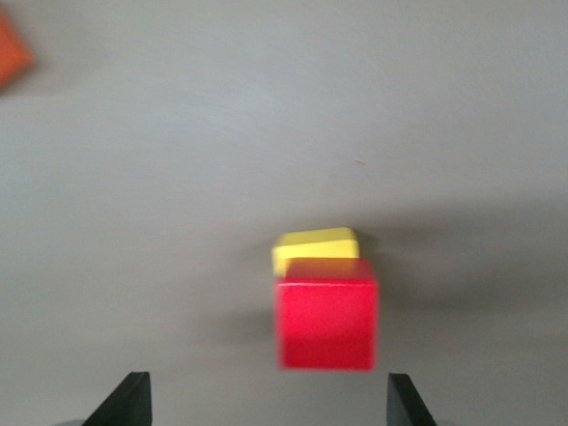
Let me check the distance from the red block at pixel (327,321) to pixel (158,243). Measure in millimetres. 153 mm.
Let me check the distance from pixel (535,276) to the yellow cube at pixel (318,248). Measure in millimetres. 162 mm.
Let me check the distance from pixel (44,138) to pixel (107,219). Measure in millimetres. 73 mm.
